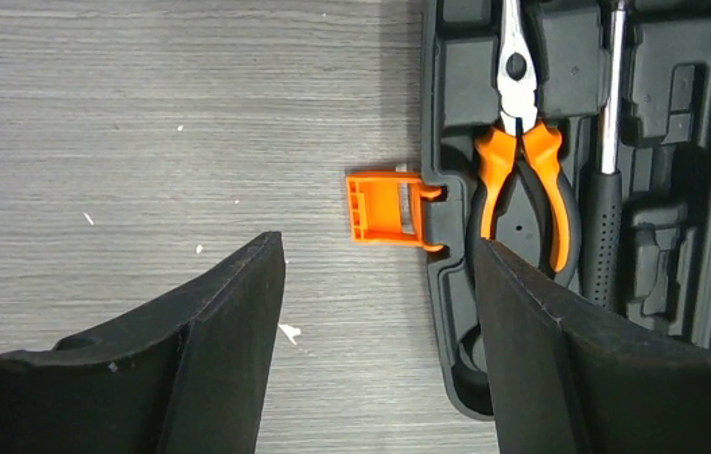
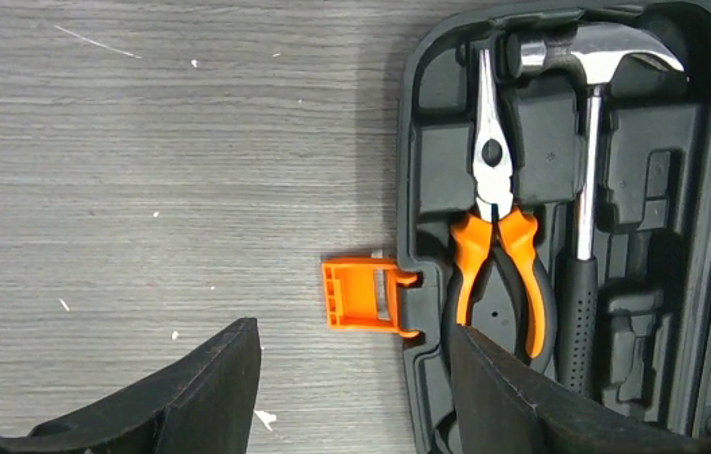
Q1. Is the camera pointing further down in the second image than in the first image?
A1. No

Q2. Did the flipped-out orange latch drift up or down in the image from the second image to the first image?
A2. Up

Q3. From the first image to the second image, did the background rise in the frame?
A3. No

